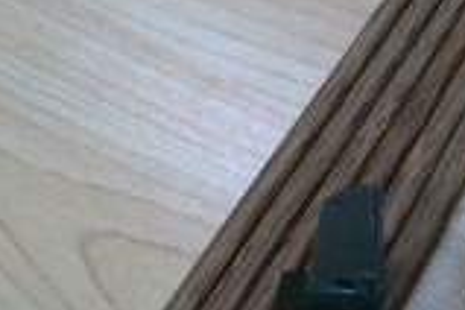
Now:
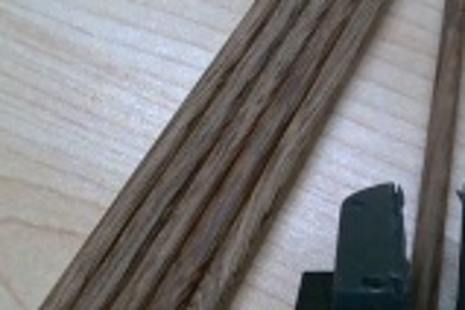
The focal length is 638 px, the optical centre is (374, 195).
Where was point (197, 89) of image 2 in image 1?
[311, 108]
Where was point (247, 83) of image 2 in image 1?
[361, 103]
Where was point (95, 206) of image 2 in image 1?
[199, 223]
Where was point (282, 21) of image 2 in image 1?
[396, 40]
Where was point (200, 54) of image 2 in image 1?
[308, 70]
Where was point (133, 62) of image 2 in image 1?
[239, 76]
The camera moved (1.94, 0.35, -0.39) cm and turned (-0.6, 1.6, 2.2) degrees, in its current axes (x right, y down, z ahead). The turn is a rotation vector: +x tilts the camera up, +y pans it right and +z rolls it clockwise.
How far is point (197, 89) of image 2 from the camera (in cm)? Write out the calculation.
In image 1: (311, 108)
Lens distortion: small
Corrected for the turn = (311, 108) rotated by (0.6, -1.6, -2.2) degrees = (289, 104)
Shift in x = 289 − 197 = 92 px
Pixels from centre = 289 − 374 = -85 px
Depth = (focal length × move right − pixels from centre × move ahead) ÷ shift = (638 × 1.94 − (-85) × (-0.39)) ÷ 92 = (1237.72 − 33.15) ÷ 92 = 1204.57 ÷ 92 = 13.1 cm
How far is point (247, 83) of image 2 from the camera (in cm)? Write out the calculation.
In image 1: (361, 103)
Lens distortion: small
Corrected for the turn = (361, 103) rotated by (0.6, -1.6, -2.2) degrees = (339, 97)
Shift in x = 339 − 247 = 92 px
Pixels from centre = 339 − 374 = -35 px
Depth = (focal length × move right − pixels from centre × move ahead) ÷ shift = (638 × 1.94 − (-35) × (-0.39)) ÷ 92 = (1237.72 − 13.65) ÷ 92 = 1224.07 ÷ 92 = 13.3 cm
